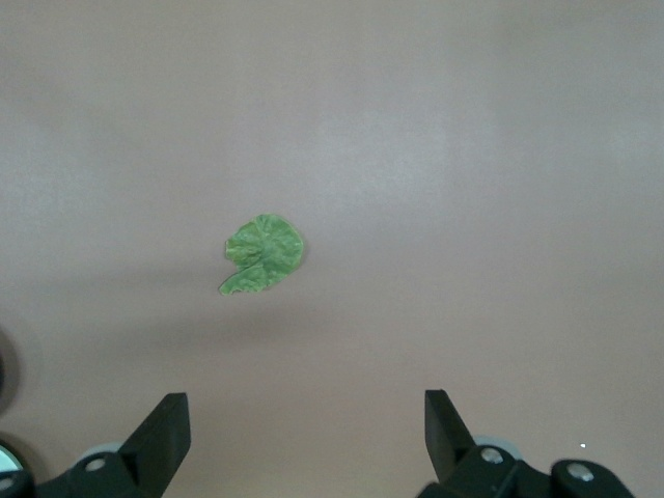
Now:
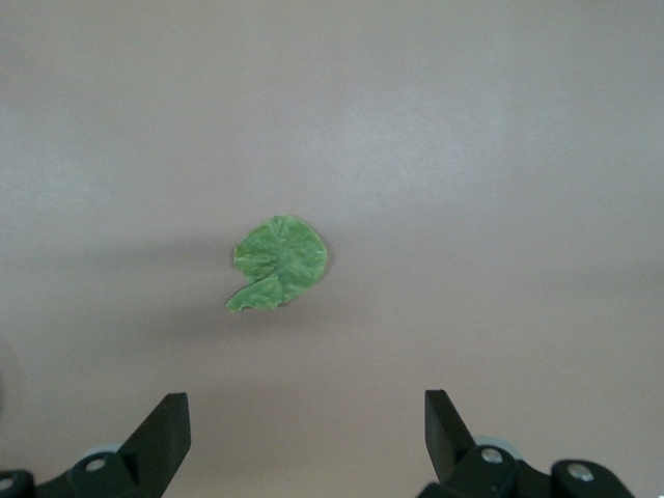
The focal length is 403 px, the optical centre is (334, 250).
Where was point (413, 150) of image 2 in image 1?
[373, 161]
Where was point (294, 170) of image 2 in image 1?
[276, 177]
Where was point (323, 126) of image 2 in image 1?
[299, 141]
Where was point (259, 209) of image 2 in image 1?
[247, 208]
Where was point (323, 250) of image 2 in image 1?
[300, 242]
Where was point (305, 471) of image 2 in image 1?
[286, 433]
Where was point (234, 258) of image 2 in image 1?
[226, 249]
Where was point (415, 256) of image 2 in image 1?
[376, 247]
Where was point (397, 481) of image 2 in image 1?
[365, 440]
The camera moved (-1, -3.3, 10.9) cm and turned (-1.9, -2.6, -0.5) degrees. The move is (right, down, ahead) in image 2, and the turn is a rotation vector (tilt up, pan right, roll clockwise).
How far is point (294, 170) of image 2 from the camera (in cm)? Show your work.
Same point in image 1: (276, 177)
Lens distortion: small
Corrected for the turn = (276, 177) rotated by (1.9, 2.6, 0.5) degrees = (295, 163)
Disparity in y = 163 - 170 = -7 px, too small to triangulate
Depth by eye ≈ 50.0 cm
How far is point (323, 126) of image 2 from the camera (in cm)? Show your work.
Same point in image 1: (299, 141)
Lens distortion: small
Corrected for the turn = (299, 141) rotated by (1.9, 2.6, 0.5) degrees = (318, 127)
Disparity in x = 318 - 323 = -5 px, too small to triangulate
Depth by eye ≈ 49.3 cm
